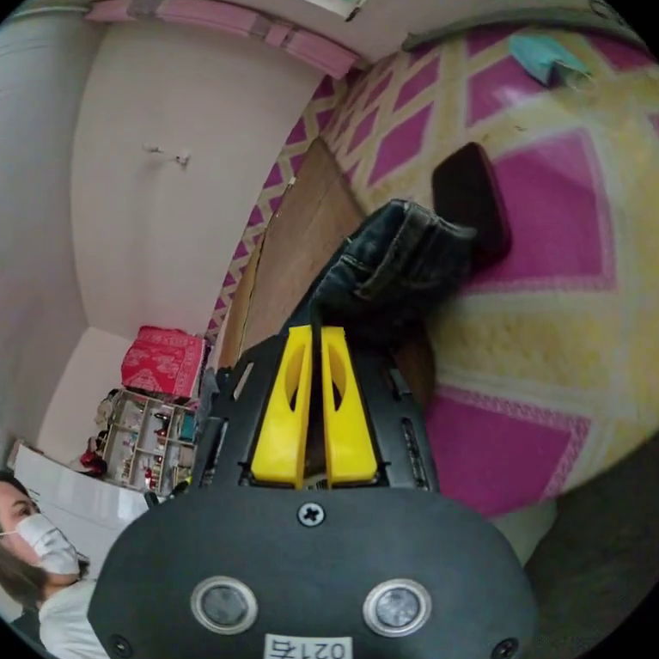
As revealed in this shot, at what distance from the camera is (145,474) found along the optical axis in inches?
110.35

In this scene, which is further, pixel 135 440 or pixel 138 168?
pixel 135 440

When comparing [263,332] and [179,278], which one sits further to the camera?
[179,278]

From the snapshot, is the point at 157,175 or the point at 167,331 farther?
the point at 167,331

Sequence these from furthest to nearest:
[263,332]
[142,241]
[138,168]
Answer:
[142,241], [138,168], [263,332]

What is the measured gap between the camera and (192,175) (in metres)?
1.974

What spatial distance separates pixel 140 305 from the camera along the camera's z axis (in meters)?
3.239

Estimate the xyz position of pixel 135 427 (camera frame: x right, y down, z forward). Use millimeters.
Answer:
(-3213, 1646, 3067)

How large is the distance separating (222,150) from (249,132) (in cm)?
32.2

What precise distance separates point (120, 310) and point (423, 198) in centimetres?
472.5

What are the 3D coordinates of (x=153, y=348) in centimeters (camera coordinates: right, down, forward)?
(-296.2, 32.6, 344.7)

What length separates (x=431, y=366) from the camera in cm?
33.4

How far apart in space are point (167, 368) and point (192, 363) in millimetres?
415

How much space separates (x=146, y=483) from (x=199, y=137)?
476.0 centimetres

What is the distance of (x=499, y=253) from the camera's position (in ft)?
0.861

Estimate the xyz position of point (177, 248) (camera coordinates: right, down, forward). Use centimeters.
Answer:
(-192.5, -102.6, 262.5)

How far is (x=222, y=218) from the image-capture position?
242.4 cm

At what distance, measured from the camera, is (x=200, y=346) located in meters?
3.813

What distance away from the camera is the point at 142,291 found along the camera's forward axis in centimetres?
304.9

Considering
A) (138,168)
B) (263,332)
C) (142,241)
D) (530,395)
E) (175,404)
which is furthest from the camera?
(175,404)

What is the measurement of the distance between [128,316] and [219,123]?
3512mm

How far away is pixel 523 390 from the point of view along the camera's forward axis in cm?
21.5

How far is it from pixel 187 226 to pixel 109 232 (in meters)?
1.191
